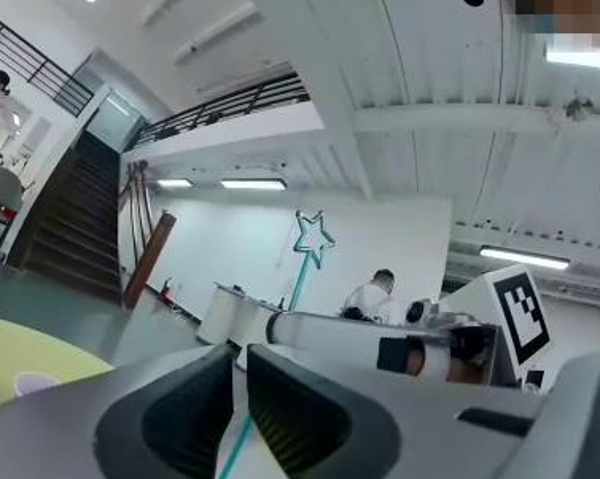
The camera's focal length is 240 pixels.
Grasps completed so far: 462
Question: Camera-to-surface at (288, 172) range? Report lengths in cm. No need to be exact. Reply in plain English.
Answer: About 340 cm from the camera.

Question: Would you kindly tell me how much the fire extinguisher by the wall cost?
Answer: I'm sorry, but I can't tell its price from a photo.

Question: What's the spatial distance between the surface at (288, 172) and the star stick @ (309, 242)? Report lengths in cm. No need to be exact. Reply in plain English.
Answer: Somewhere around 106 cm.

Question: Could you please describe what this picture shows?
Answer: A wide-angle view past a gripper's dark jaws shows a teal star-topped wand in a white-walled indoor space with a dark staircase, railings, ceiling lights, a black-and-white square marker and a person in a white top in the background.

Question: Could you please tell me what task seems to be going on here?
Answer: A gripper seems to be holding or handling a teal wand with a star-shaped top.

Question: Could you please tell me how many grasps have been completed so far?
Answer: 462 grasps

